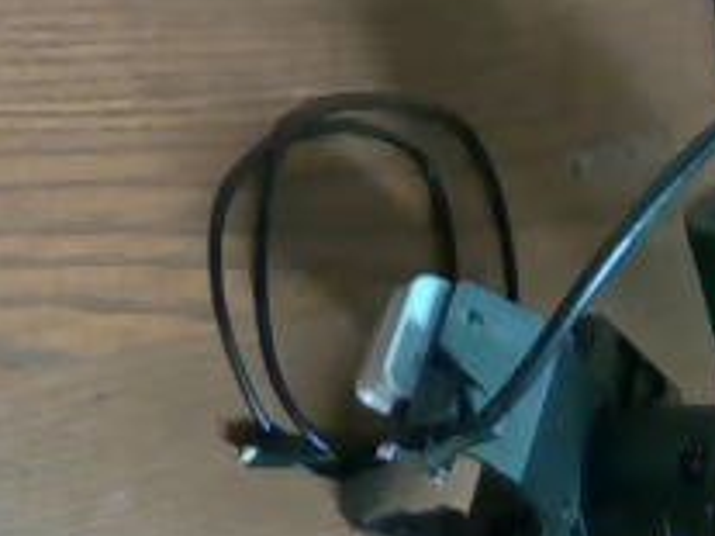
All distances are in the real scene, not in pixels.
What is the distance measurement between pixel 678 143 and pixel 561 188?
88 millimetres

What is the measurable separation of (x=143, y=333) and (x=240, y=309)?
44 millimetres

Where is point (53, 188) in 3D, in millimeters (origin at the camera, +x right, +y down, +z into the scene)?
(-110, -29, 396)

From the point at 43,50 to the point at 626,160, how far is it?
0.308 meters

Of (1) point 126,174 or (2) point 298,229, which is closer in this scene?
(1) point 126,174

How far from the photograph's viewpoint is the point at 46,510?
15.06 inches

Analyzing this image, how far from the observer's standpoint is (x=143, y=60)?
42.4cm

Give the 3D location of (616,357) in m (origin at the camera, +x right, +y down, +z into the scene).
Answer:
(0.087, 0.032, 0.419)

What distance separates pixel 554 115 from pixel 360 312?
5.91 inches

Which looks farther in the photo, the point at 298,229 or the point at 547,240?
the point at 547,240

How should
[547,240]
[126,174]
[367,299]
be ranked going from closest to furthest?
[126,174] → [367,299] → [547,240]

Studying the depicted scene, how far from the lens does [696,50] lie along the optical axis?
63.0 cm

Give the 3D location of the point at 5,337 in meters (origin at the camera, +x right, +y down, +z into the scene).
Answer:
(-0.123, 0.024, 0.379)

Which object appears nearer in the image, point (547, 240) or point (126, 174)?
point (126, 174)

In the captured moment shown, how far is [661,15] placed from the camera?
0.615 m

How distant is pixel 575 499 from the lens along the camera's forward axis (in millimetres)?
391

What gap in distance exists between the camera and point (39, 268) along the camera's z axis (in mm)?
389

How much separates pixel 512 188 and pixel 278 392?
0.159 metres

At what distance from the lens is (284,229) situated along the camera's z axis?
45.8cm

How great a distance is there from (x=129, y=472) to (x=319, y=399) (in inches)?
3.56

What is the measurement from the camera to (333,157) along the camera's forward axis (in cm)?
47.6

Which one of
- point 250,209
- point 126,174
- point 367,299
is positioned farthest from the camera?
point 367,299

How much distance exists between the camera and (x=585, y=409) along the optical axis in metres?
0.401
